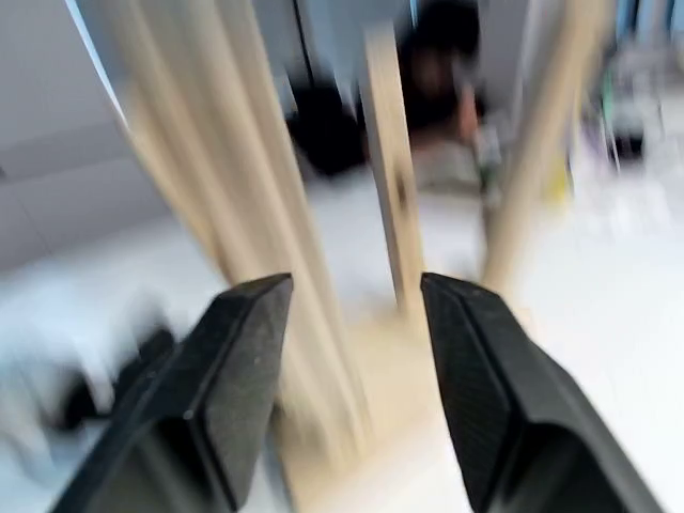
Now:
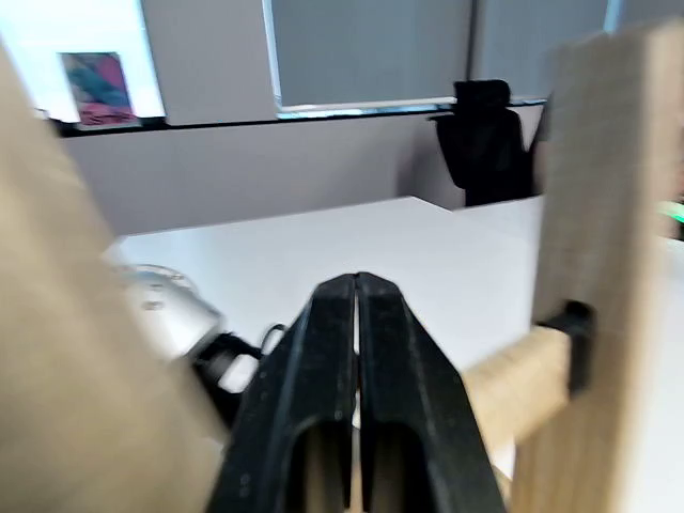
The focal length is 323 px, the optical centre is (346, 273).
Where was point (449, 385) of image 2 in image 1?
on the gripper
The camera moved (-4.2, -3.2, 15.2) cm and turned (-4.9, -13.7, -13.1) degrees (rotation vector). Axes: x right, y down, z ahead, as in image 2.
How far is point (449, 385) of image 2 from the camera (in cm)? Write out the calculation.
Match in image 1: it moves with the camera, so can't triangulate
Depth ≈ 6.1 cm
